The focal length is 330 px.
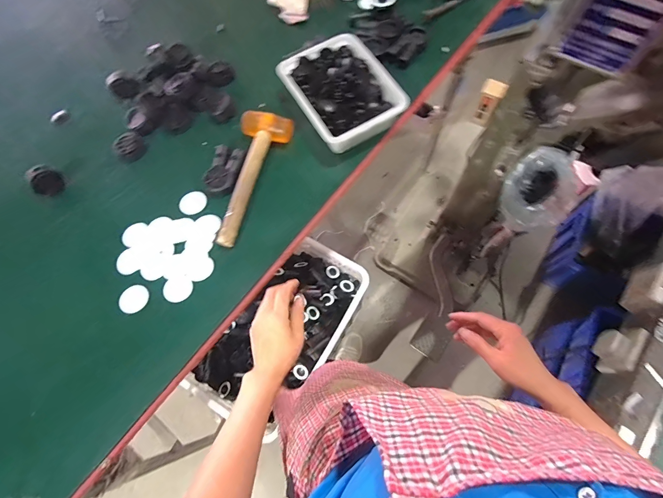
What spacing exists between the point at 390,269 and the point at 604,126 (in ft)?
3.54

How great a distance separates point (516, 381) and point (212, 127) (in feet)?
2.32

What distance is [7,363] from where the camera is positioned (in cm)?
56.4

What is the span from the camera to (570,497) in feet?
0.65

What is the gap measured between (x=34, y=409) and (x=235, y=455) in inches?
15.78

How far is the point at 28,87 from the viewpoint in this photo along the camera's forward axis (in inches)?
31.41

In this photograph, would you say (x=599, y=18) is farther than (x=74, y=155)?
No

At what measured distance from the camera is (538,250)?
56.59 inches

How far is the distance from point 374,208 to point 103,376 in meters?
1.31

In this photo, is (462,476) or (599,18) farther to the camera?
(599,18)

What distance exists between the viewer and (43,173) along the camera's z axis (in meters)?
0.67

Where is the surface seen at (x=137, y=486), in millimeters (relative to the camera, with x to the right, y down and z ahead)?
(-699, 858, 1216)

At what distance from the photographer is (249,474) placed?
15.24 inches

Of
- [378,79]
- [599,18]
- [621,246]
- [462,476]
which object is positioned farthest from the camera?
[621,246]

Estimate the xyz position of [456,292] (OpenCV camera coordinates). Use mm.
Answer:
(494, 170, 1308)

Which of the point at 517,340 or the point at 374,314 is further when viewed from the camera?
the point at 374,314

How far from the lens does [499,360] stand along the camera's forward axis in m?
0.43

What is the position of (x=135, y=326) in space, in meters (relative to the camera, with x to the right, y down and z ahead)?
(-0.339, 0.134, 0.586)

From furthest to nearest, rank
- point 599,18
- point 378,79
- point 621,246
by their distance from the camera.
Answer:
point 621,246 → point 378,79 → point 599,18

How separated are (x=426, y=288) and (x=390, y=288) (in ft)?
0.49

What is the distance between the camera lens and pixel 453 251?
1.35 meters

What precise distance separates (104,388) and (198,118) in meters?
0.55

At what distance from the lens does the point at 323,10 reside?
2.651 ft
